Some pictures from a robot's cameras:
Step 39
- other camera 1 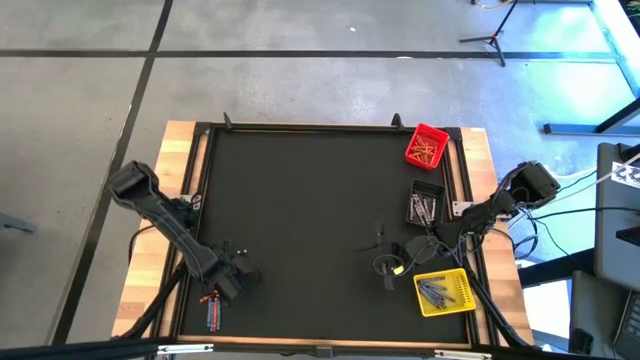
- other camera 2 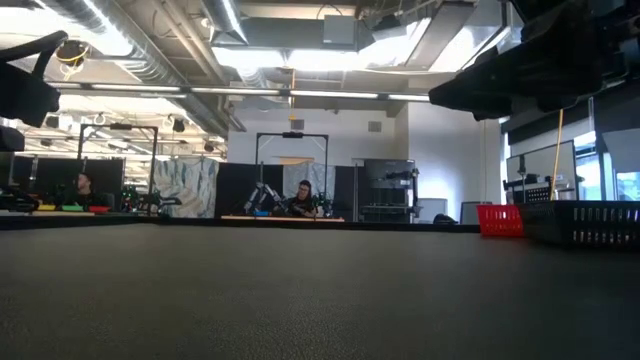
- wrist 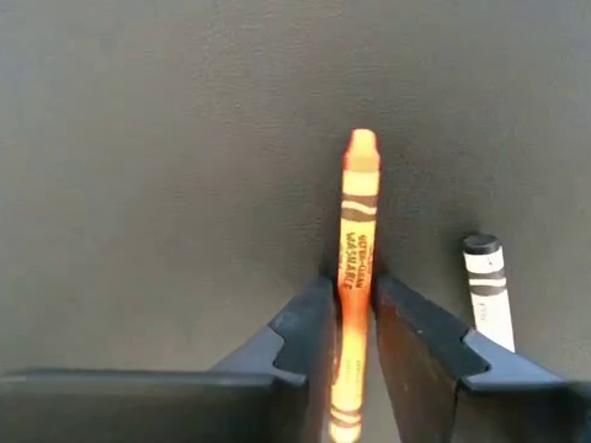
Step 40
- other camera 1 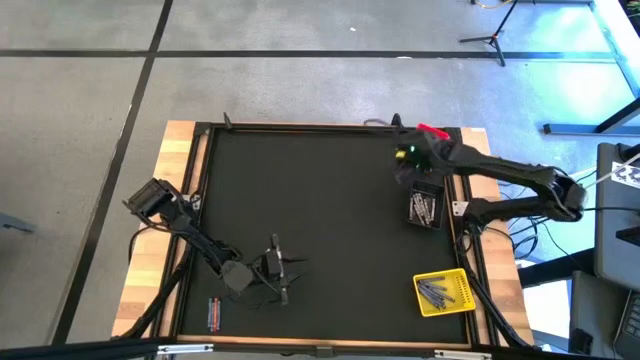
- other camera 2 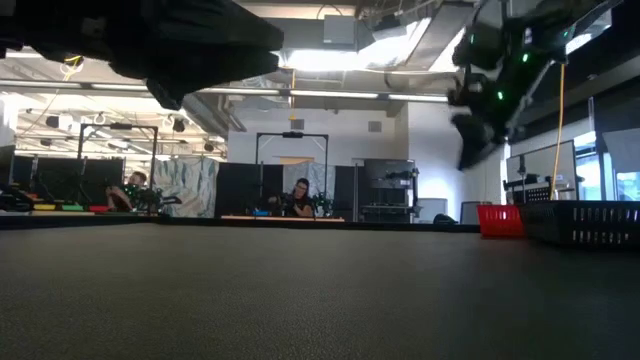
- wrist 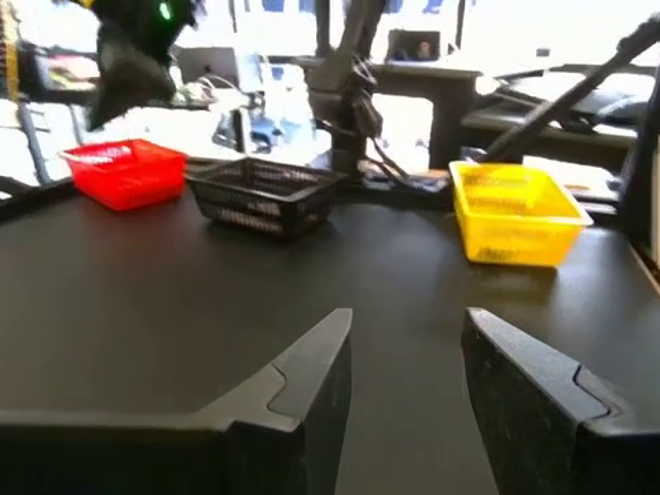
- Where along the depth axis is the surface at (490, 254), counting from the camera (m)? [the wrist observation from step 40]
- Along the camera's viewing axis, the surface at (490, 254) is 0.429 meters out.
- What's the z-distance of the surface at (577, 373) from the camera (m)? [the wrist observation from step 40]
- The surface at (577, 373) appears at a camera distance of 0.067 meters.
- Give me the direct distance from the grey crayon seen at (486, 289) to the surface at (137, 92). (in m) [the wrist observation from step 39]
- The distance separating the grey crayon seen at (486, 289) and the surface at (137, 92) is roughly 0.100 meters.
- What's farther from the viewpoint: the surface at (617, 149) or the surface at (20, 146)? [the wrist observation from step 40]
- Comparing the surface at (20, 146) and the surface at (617, 149), the more distant object is the surface at (20, 146).
